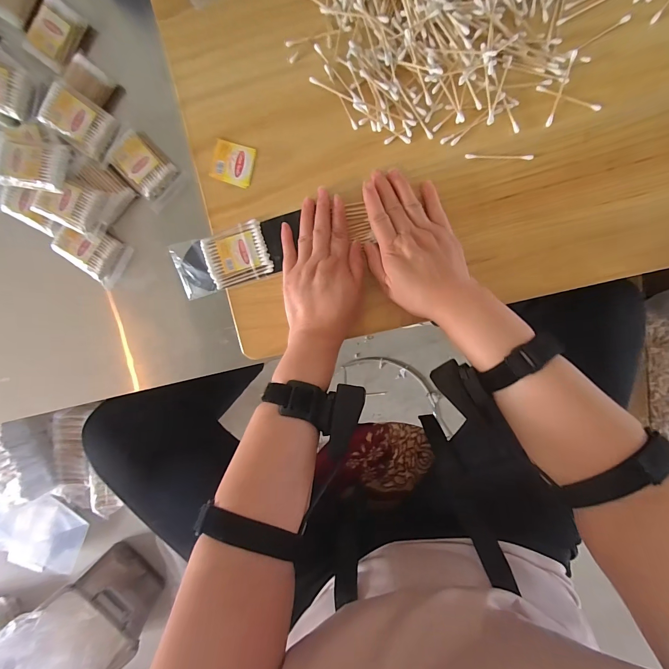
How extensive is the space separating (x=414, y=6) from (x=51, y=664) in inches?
56.16

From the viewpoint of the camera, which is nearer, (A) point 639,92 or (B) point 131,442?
(A) point 639,92

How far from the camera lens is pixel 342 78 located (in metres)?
0.365

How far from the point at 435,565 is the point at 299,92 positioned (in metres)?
0.520

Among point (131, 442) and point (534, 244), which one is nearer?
point (534, 244)

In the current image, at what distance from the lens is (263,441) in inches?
11.97

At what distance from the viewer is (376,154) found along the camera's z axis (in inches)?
14.81

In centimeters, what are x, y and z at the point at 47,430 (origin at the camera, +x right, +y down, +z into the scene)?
(-74.9, 25.1, 87.8)

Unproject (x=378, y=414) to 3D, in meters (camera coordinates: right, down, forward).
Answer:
(0.119, 0.217, 0.915)

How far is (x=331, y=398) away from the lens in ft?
1.125

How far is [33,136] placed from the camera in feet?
1.370

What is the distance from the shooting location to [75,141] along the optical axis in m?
0.417

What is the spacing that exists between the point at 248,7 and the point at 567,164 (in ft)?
1.266

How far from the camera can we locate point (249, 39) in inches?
14.39

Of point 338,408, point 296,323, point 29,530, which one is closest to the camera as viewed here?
point 338,408

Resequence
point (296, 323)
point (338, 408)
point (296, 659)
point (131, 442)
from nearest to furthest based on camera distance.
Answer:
point (296, 659) < point (338, 408) < point (296, 323) < point (131, 442)

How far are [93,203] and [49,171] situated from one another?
0.055 m

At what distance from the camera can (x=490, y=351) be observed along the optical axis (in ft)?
1.038

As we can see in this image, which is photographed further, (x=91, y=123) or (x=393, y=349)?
(x=393, y=349)

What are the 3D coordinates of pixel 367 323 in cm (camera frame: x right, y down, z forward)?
(4.0, -1.3, 39.9)

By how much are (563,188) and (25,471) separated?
3.905 feet

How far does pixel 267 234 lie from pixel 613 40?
41.8 cm

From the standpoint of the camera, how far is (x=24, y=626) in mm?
807
